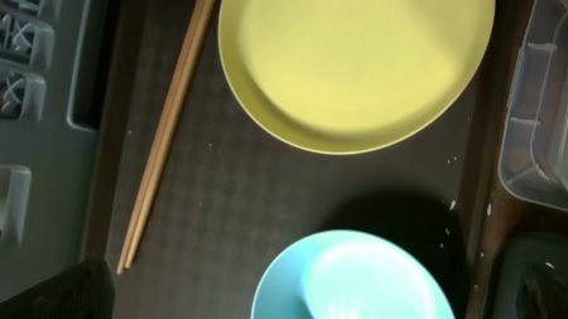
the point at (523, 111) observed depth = 234 mm
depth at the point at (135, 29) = 357 mm
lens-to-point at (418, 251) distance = 259 mm
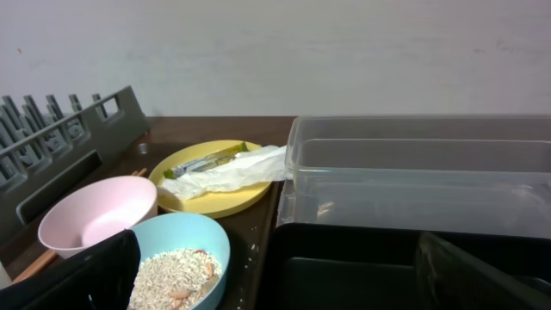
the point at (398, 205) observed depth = 299 mm
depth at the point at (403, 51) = 519 mm
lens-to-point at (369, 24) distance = 506 mm
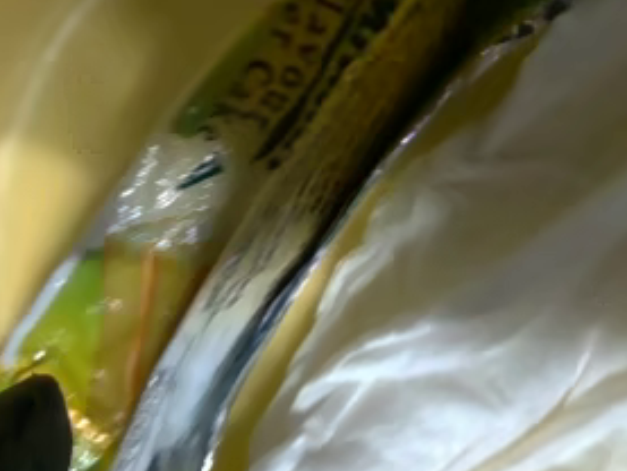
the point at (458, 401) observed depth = 116 mm
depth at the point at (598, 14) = 100 mm
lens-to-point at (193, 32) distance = 119 mm
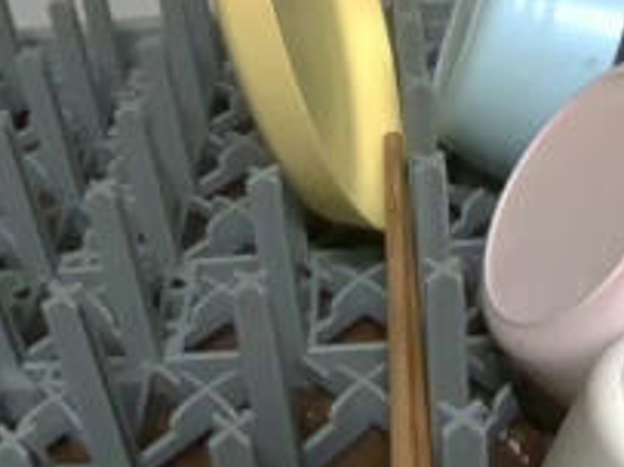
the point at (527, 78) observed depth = 339 mm
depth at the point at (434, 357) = 289 mm
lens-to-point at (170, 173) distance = 460 mm
